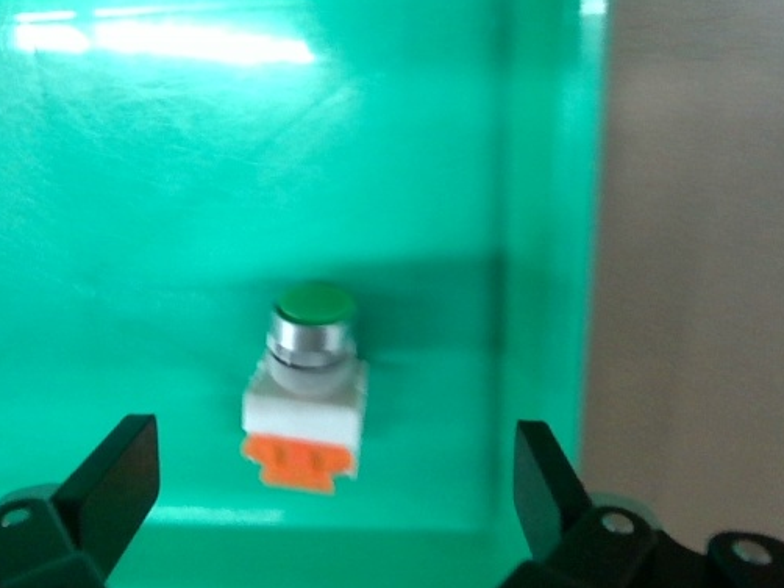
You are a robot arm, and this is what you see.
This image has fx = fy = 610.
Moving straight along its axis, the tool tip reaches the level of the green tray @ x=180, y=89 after 3.3 cm.
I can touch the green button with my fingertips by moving 0.8 cm to the left, 3.5 cm up and 3.0 cm forward.
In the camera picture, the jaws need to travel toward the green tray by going up.
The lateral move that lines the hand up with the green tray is 5.0 cm to the left.
